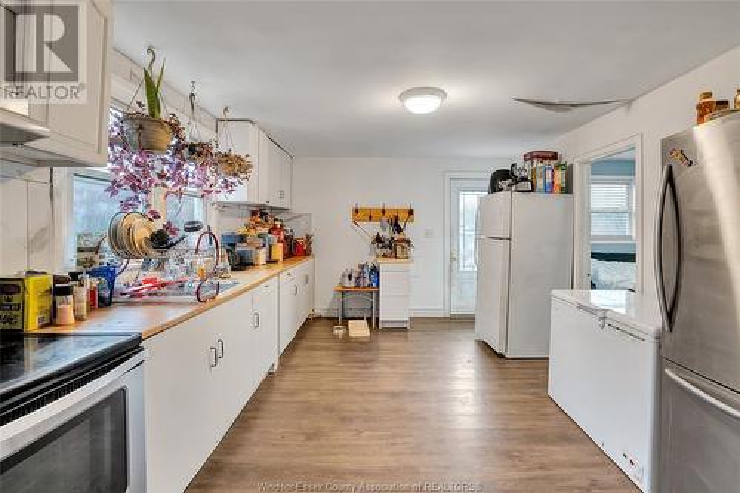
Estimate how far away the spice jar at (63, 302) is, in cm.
140.9
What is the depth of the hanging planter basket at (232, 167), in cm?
267.0
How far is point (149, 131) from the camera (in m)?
1.828
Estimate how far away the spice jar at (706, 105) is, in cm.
181.2
